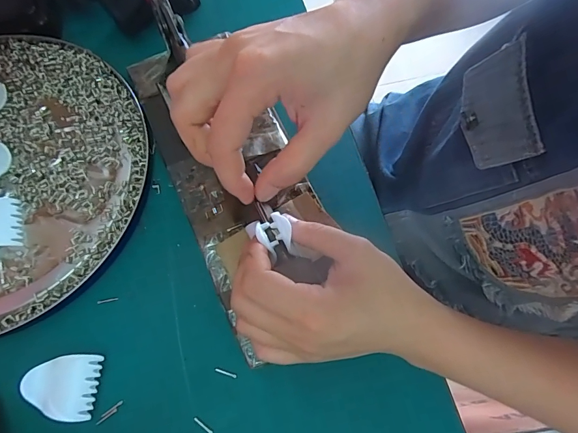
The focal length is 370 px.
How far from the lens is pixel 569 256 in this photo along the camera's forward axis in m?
0.270

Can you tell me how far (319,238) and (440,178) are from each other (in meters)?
0.188

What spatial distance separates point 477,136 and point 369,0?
16.2 centimetres

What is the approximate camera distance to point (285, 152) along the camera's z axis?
20.4 cm

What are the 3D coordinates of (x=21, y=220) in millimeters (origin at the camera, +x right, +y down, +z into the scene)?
(-209, 3, 279)

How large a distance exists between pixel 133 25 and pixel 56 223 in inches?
7.83

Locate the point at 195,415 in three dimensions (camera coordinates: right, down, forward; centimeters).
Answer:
(-6.4, 13.6, 24.8)

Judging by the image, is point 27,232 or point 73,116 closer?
point 27,232

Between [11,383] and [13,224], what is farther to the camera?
[13,224]

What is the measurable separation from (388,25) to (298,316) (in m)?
0.160

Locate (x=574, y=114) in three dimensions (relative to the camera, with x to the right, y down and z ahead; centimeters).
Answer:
(17.6, -6.3, 23.6)

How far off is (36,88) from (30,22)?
2.69 inches

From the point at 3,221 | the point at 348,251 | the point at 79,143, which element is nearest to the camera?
the point at 348,251

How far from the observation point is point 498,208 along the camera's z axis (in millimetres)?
310

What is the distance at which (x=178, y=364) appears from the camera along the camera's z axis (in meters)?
0.258

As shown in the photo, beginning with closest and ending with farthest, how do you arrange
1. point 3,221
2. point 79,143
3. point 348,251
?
point 348,251 < point 3,221 < point 79,143

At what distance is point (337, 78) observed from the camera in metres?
0.184

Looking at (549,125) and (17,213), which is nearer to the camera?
(549,125)

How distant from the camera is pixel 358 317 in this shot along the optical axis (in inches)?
8.20

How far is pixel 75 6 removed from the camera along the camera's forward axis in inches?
13.40

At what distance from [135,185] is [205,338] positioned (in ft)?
0.441

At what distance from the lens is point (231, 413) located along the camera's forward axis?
0.816 feet

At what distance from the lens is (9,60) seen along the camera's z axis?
0.329 meters
